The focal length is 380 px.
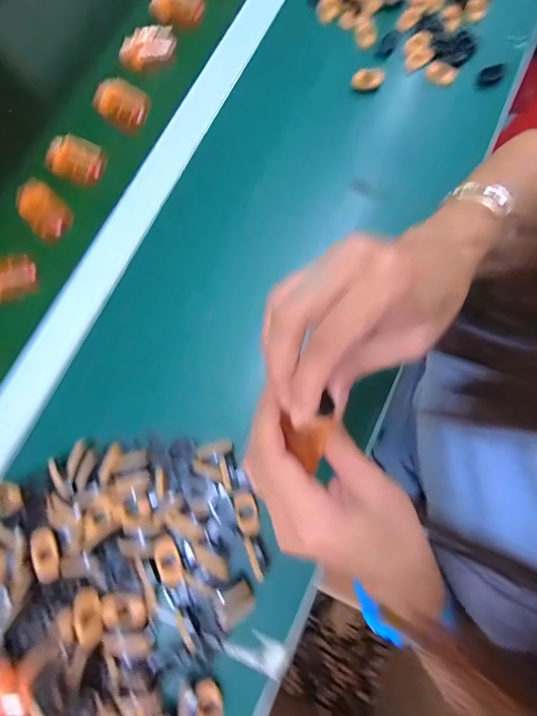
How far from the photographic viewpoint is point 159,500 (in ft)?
1.091

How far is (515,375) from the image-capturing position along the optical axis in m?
0.190

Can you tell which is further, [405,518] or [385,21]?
[385,21]

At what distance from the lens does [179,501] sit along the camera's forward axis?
0.328 m

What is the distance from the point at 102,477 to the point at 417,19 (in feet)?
2.041

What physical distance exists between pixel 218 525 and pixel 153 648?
0.352 ft

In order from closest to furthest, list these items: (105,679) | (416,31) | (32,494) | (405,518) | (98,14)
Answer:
1. (405,518)
2. (105,679)
3. (32,494)
4. (416,31)
5. (98,14)

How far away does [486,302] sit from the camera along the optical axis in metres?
0.214

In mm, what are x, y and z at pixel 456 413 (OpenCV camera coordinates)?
(105, 31, 214)

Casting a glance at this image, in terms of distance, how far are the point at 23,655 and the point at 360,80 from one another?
640mm

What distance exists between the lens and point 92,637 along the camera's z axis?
0.298m

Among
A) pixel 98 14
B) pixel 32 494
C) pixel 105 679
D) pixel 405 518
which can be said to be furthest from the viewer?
pixel 98 14

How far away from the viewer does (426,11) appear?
0.463 meters

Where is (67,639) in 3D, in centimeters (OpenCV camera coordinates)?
(-15.6, 21.9, 29.8)

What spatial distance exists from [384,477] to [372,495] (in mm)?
14

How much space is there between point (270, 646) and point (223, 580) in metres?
0.070

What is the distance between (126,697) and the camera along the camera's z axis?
0.296 m

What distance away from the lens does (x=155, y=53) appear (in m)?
0.449

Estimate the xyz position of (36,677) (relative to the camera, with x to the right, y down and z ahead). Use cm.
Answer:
(-17.3, 23.8, 28.6)

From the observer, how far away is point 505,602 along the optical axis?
18.5cm

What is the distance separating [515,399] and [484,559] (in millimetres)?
85

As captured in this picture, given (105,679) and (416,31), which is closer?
(105,679)
